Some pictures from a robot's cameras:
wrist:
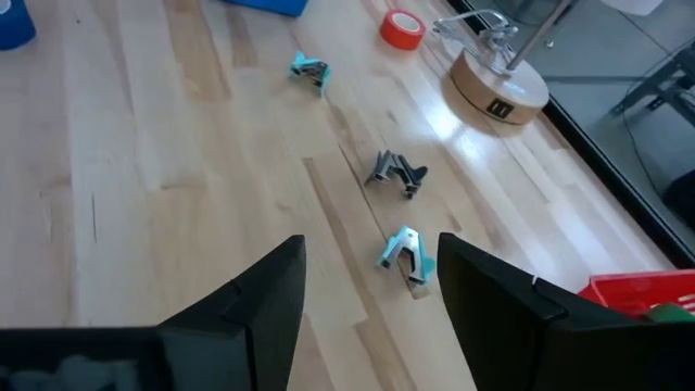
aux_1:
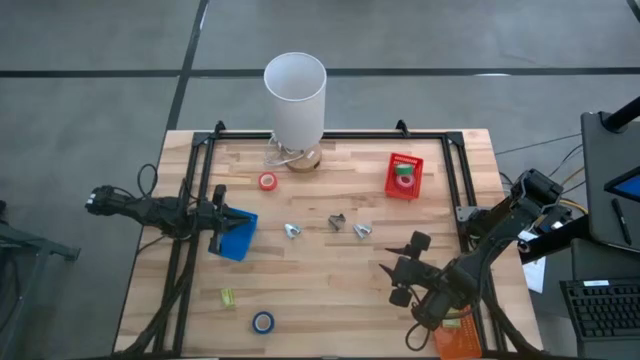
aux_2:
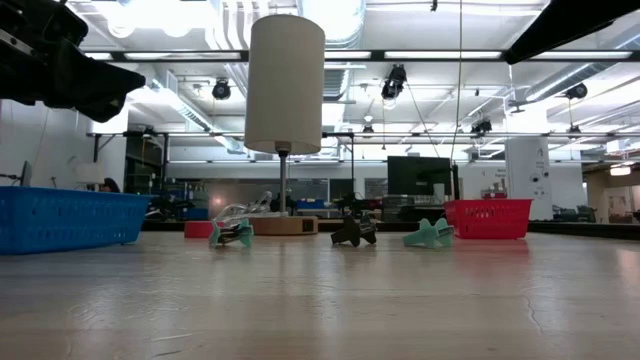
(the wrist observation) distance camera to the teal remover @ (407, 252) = 11.6 in
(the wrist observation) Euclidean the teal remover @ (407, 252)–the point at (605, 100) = 123.2 in
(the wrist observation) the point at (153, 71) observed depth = 13.1 in
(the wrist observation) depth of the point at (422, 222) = 13.1 in
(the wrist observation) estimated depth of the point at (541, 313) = 2.4 in
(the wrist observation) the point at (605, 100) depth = 104.2 in
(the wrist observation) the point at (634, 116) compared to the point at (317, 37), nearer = the point at (317, 37)
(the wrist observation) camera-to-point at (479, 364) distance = 3.2 in
